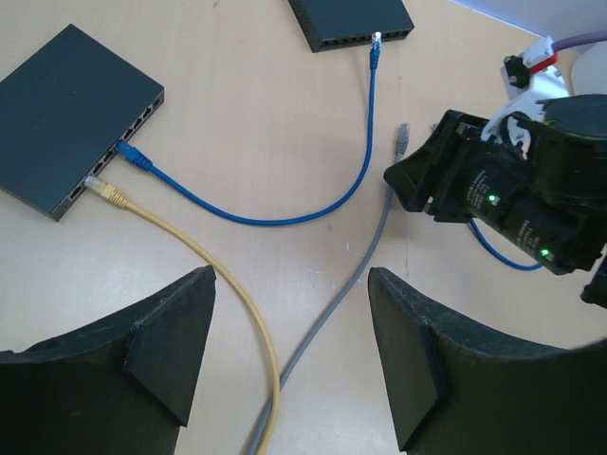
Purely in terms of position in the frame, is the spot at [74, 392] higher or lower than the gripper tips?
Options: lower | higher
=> lower
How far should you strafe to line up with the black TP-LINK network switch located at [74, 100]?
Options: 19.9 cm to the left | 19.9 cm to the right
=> 19.9 cm to the left
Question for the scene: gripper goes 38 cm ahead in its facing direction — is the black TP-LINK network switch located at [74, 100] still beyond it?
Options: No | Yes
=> No
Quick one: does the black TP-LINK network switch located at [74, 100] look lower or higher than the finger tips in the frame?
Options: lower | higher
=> higher
